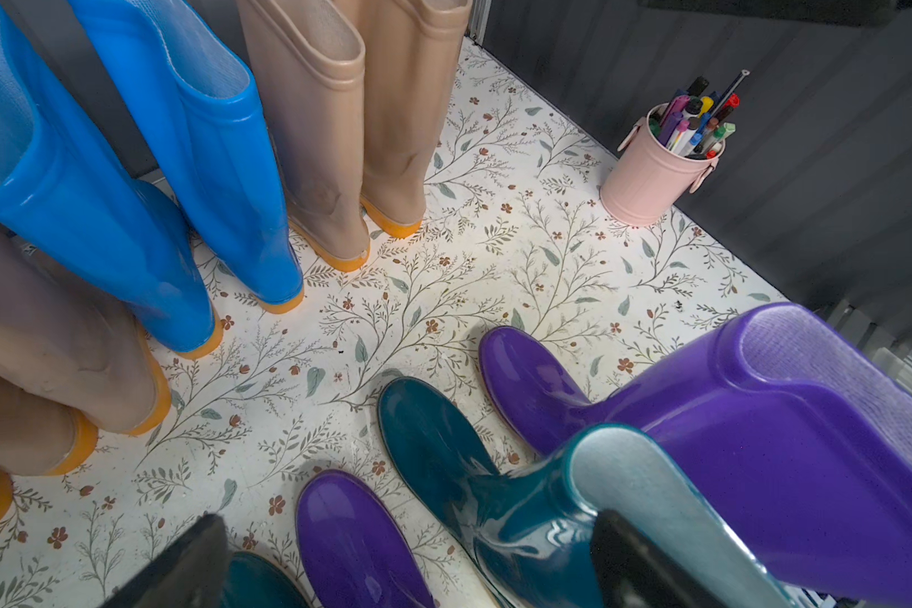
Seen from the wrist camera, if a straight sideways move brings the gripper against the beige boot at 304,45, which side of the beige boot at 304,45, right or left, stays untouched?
Left.
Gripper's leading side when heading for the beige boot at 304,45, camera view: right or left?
Left.
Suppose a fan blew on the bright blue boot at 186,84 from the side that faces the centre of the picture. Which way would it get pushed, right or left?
Left.
